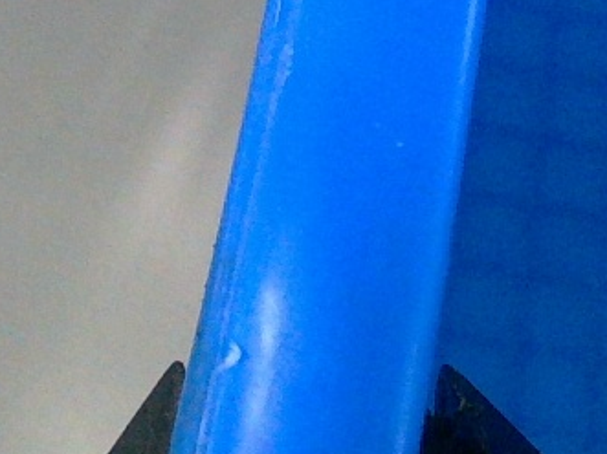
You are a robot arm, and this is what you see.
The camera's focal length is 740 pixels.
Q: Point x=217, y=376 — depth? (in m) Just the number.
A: 0.064
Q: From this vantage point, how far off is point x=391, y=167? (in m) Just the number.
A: 0.066
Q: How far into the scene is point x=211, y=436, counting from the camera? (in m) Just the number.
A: 0.062
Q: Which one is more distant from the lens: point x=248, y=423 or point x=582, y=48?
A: point x=582, y=48
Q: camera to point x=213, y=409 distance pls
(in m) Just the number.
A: 0.063
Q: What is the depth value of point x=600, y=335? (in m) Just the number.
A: 0.213
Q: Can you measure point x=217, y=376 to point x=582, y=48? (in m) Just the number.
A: 0.205
